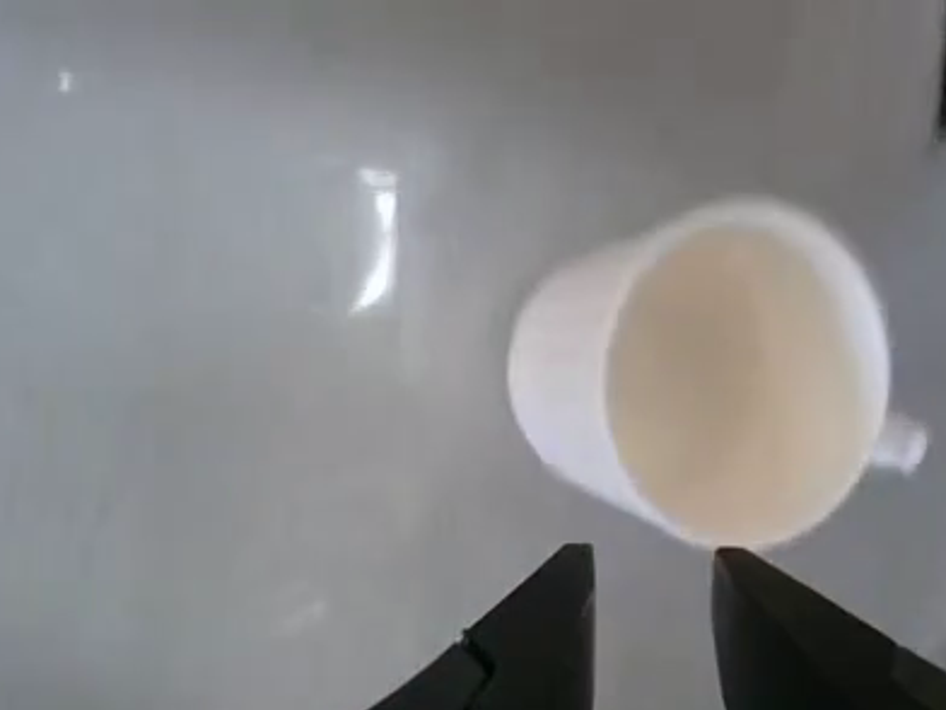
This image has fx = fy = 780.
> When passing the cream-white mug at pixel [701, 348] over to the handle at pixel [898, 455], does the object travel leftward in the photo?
no
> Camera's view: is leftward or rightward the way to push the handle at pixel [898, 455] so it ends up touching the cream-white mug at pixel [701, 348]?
leftward
